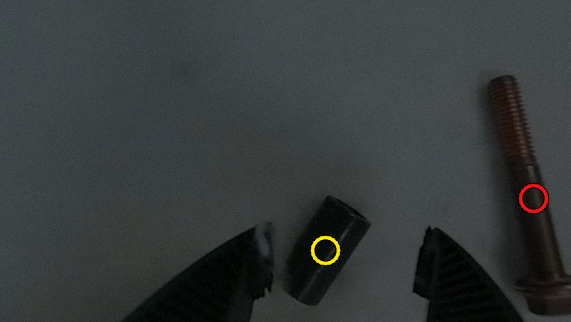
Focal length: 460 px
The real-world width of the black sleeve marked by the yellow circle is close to 19 mm.
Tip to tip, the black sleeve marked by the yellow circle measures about 38 mm.
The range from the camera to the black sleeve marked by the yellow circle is 159 mm.
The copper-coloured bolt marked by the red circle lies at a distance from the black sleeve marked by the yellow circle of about 72 mm.
